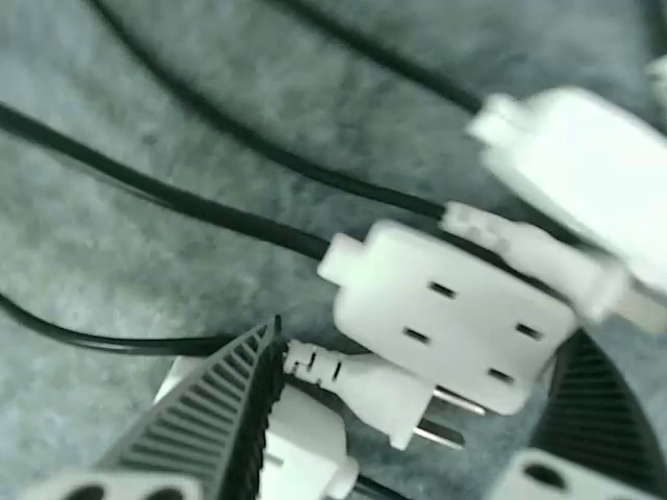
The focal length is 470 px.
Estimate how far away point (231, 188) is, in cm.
11.7
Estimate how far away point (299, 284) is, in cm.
12.3
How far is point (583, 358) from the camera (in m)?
0.103
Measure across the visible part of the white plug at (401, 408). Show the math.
Physical size ≈ 5.3 cm
Edges: (288, 353), (463, 439)
Apparent size = sqrt((463 - 288)^2 + (439 - 353)^2) = 195 px
